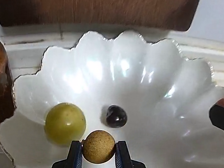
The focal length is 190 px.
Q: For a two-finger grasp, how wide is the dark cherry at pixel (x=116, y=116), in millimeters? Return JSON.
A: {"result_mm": 26}
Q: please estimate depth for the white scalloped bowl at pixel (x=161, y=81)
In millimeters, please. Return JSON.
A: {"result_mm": 275}
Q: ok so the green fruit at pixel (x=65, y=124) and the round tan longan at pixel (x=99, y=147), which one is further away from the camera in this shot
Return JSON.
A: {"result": "green fruit"}
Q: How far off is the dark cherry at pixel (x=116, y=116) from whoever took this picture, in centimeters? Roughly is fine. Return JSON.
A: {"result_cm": 23}
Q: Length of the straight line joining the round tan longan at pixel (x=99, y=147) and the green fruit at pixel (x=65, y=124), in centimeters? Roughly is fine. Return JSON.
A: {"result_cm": 9}
